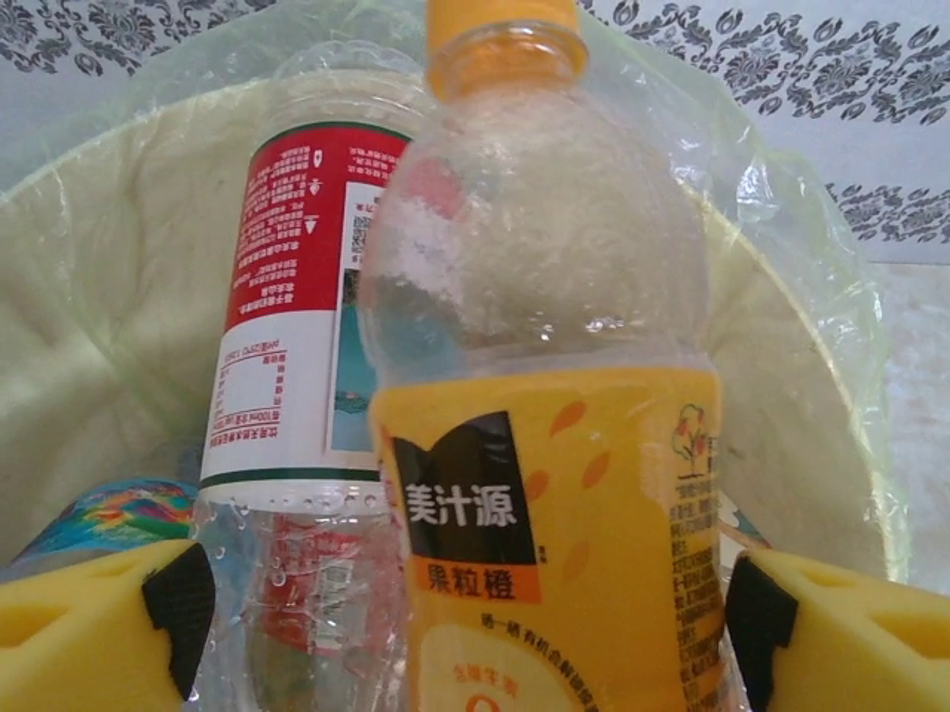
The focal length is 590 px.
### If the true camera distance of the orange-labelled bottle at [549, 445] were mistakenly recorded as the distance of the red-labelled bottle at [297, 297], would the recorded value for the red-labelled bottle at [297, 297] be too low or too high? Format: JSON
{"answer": "too low"}

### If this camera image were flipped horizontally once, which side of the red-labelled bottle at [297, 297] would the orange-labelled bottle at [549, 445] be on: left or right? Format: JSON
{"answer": "left"}

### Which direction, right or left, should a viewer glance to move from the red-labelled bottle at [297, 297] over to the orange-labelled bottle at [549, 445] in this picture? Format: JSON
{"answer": "right"}

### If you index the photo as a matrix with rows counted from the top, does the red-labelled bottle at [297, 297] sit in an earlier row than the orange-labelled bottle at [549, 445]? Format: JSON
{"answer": "yes"}

